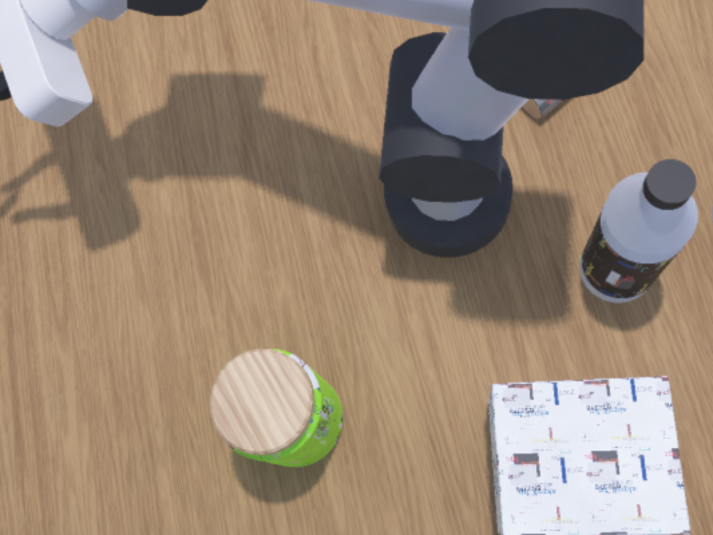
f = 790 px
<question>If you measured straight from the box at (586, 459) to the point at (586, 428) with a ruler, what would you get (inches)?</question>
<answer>~0.8 inches.</answer>
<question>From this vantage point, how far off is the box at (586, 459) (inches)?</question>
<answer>~21.4 inches.</answer>
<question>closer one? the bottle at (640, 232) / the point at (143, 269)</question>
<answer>The bottle at (640, 232).</answer>
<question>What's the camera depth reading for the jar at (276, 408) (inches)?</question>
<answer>~21.7 inches.</answer>
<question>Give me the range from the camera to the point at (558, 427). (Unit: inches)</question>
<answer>~21.8 inches.</answer>
